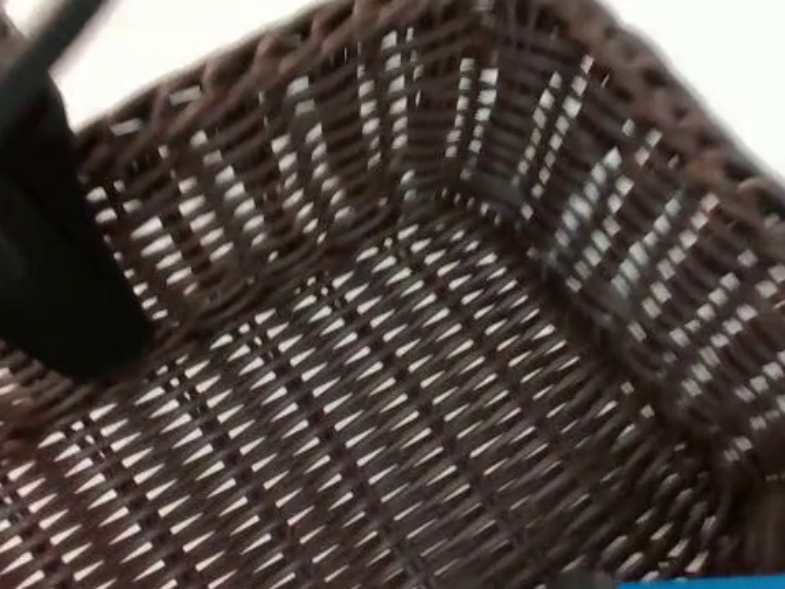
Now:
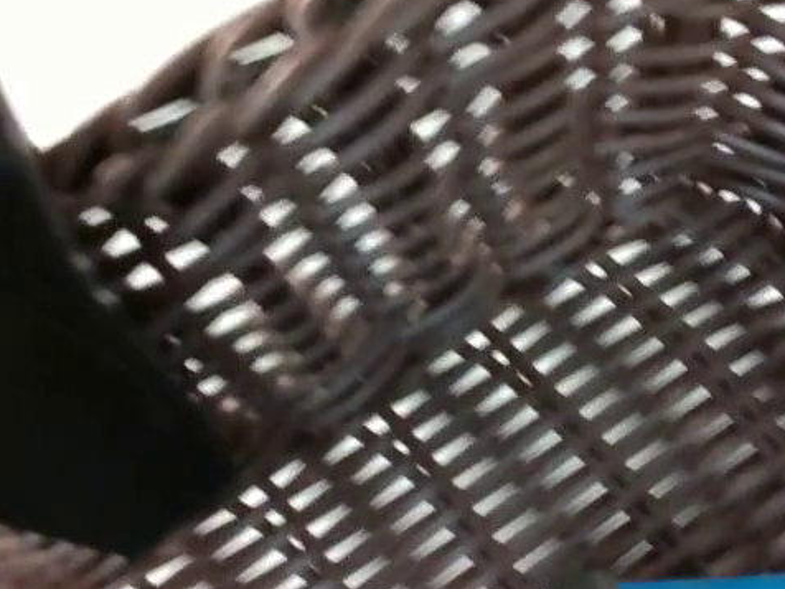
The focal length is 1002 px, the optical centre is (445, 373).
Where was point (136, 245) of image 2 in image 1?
[104, 196]
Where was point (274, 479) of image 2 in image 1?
[174, 360]
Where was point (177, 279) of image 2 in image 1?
[125, 219]
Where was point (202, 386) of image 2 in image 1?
[135, 288]
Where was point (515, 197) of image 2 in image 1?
[335, 190]
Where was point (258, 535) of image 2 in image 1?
[162, 391]
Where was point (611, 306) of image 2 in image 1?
[394, 262]
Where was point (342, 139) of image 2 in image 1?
[227, 146]
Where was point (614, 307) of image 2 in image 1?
[396, 263]
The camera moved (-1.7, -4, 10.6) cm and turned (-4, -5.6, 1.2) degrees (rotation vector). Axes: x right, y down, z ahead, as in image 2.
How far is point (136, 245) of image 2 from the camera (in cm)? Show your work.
Match in image 1: (104, 196)
Lens distortion: small
With the camera's turn undone = (104, 196) rotated by (4, 5.6, -1.2) degrees = (202, 135)
Parallax in y = 135 - 245 = -110 px
Pixels from centre = 135 - 373 = -238 px
Depth = (focal length * move down - pixels from centre * move ahead) / parallax = (1002 * (-4) - (-238) * 10.6) / (-110) = (-4008 - (-2522.8)) / (-110) = -1485.2 / (-110) = 13.5 cm
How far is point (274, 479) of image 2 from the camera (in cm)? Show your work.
Match in image 1: (174, 360)
Lens distortion: small
With the camera's turn undone = (174, 360) rotated by (4, 5.6, -1.2) degrees = (275, 295)
Parallax in y = 295 - 479 = -184 px
Pixels from centre = 295 - 373 = -78 px
Depth = (focal length * move down - pixels from centre * move ahead) / parallax = (1002 * (-4) - (-78) * 10.6) / (-184) = (-4008 - (-826.8)) / (-184) = -3181.2 / (-184) = 17.3 cm
